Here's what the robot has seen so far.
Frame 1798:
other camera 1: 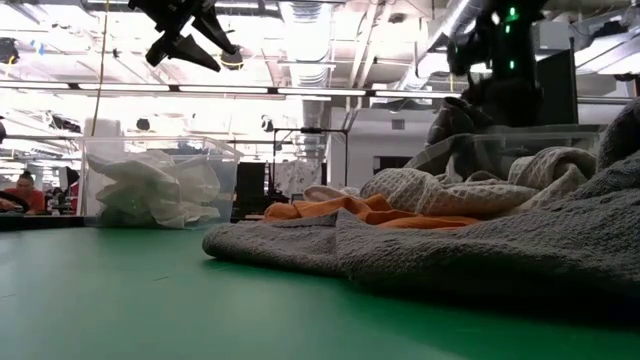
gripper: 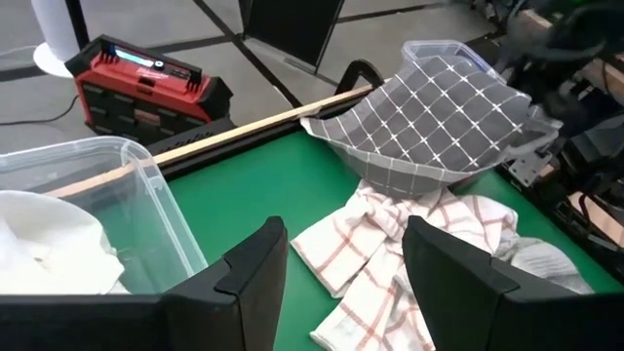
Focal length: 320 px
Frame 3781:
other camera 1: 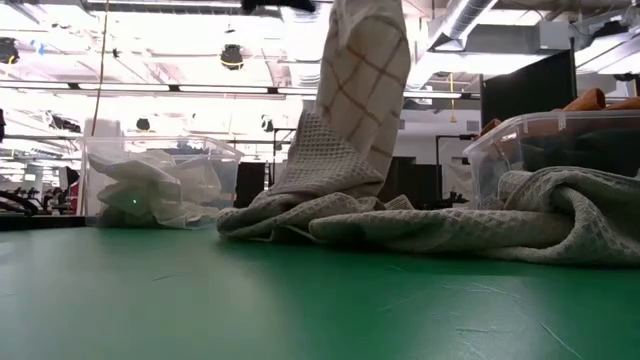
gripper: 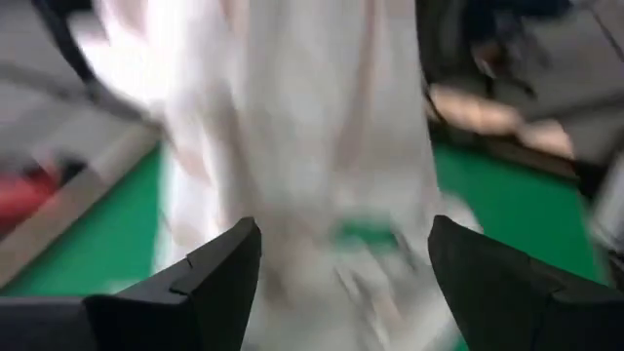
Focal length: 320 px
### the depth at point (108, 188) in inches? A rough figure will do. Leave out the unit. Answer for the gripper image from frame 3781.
18

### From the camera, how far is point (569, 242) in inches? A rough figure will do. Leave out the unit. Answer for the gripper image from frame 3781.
19

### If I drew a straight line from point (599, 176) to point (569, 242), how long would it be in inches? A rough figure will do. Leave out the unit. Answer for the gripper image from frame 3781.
6

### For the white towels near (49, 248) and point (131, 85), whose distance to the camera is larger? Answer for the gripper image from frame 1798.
point (131, 85)

